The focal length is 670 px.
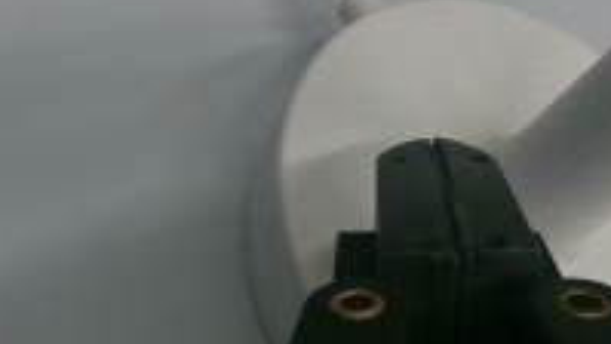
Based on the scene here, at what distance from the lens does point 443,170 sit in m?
0.093

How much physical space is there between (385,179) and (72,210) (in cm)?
6.8

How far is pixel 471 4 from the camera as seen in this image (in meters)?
0.146

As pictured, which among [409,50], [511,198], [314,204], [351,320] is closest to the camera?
[351,320]

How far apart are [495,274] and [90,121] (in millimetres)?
97

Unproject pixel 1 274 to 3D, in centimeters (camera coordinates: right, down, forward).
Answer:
(-5.4, 1.8, 12.4)

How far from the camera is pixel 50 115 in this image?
0.140 meters

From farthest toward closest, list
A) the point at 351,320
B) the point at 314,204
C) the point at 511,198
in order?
the point at 314,204
the point at 511,198
the point at 351,320

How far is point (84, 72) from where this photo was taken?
0.479ft

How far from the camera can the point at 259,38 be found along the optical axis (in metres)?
0.163

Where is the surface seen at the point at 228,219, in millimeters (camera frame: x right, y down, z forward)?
(-15, 10, 140)

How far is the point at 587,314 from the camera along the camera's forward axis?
0.222 ft

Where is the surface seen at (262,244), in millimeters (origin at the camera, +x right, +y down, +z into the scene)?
(-7, 13, 122)

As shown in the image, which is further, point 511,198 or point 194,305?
point 194,305

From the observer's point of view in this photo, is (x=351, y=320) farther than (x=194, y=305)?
No

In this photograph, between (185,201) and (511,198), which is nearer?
(511,198)

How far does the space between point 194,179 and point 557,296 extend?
0.088 m

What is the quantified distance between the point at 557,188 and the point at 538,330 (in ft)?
0.141

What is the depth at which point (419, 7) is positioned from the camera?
14.1 cm

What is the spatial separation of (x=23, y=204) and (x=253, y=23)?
68 millimetres

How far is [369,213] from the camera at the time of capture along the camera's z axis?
0.378 ft

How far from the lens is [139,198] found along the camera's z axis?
13.7 centimetres

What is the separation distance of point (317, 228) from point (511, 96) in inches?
2.13
